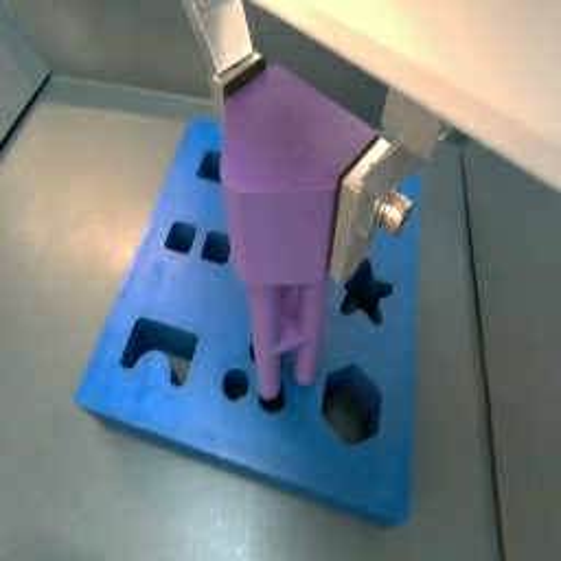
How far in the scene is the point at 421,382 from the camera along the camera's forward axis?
0.979 ft

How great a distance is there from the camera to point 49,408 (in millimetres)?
286

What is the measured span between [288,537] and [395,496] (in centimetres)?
8.5

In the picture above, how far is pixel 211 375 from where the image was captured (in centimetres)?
24.6

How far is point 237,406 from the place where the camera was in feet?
0.779

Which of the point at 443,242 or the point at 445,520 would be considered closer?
the point at 445,520

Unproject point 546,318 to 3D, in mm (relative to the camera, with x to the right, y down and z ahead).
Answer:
(218, 23, 270)

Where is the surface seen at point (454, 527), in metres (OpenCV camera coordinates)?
(0.135, 0.139, 0.254)

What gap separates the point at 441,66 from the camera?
0.064 meters

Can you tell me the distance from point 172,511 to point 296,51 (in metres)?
0.366

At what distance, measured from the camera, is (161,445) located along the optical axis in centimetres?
26.7

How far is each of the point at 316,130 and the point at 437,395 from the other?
0.788 feet

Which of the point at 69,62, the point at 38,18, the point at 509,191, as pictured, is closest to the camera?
the point at 509,191

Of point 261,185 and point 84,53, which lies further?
point 84,53

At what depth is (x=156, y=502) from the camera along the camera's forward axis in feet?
0.848

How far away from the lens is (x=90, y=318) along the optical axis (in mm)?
320

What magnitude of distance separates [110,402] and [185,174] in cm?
16.7

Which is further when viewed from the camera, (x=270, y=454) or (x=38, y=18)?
(x=38, y=18)

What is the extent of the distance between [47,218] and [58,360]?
134 mm

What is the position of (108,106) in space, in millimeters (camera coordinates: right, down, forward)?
(-217, -171, 444)

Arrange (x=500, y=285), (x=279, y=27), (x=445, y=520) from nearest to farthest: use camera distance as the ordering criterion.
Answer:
(x=445, y=520)
(x=500, y=285)
(x=279, y=27)

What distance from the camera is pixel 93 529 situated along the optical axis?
25.1 cm

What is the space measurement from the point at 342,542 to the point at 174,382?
0.502 ft
